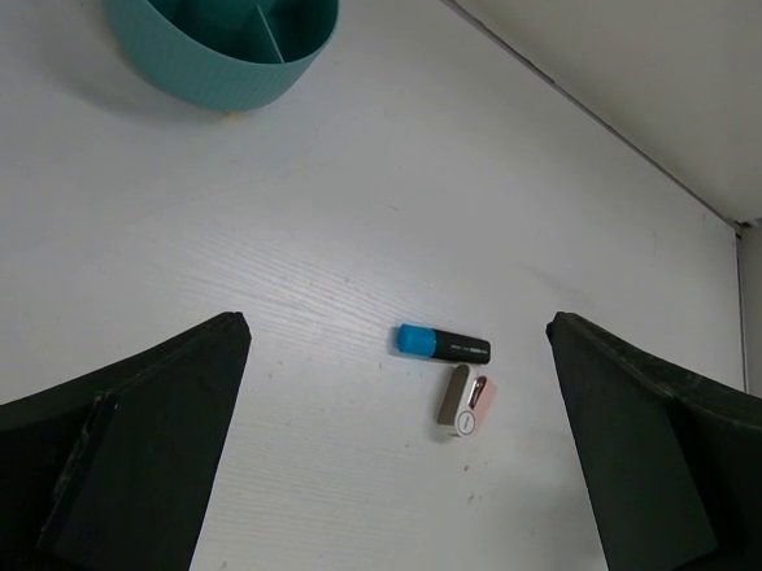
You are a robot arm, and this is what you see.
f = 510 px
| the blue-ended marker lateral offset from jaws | right 0.5 cm |
